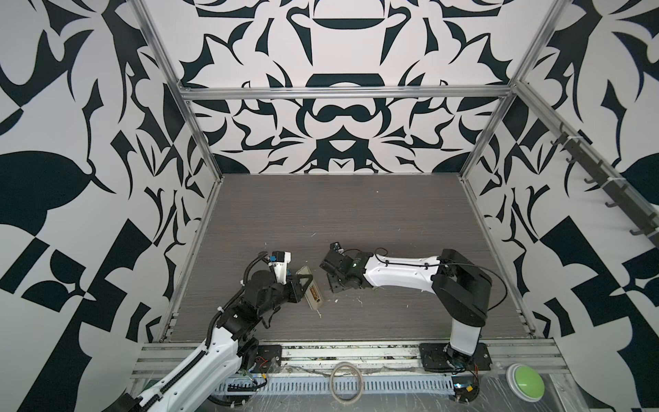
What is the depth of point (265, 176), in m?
1.244
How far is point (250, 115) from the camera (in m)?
1.036
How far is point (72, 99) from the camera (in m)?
0.566
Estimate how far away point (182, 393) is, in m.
0.475
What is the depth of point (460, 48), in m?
0.848
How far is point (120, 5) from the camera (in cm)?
69.5
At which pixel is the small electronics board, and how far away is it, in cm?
(466, 388), 71.6 cm
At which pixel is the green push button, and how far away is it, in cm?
(525, 382), 70.0 cm
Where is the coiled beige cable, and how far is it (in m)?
(332, 377), 0.710 m
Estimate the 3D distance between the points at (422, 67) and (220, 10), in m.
0.659
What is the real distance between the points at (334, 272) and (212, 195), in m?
0.792
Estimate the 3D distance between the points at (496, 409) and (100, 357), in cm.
99.1
